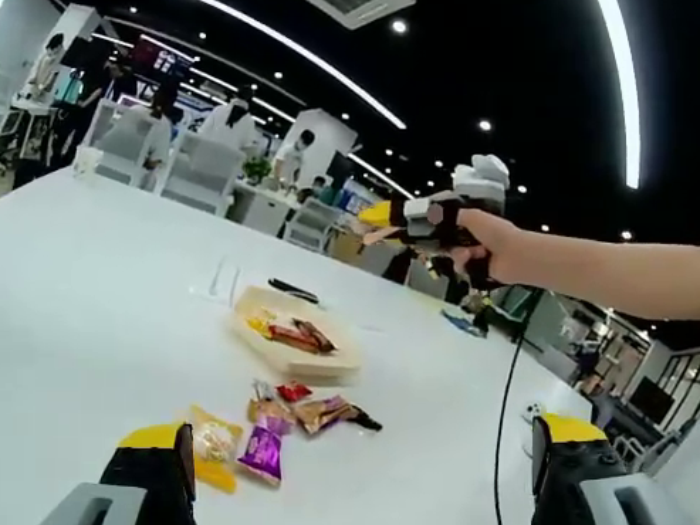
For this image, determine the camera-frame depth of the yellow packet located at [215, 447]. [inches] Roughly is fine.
It's 7 in away.
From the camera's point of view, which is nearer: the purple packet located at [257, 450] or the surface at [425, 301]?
The purple packet located at [257, 450], it seems.
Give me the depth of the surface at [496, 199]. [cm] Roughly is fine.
The surface at [496, 199] sits about 33 cm away.
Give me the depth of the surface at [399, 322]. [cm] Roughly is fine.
86 cm or so.
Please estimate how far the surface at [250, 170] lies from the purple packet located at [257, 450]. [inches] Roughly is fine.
Straight line: 127 in.
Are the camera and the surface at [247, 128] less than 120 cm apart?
No
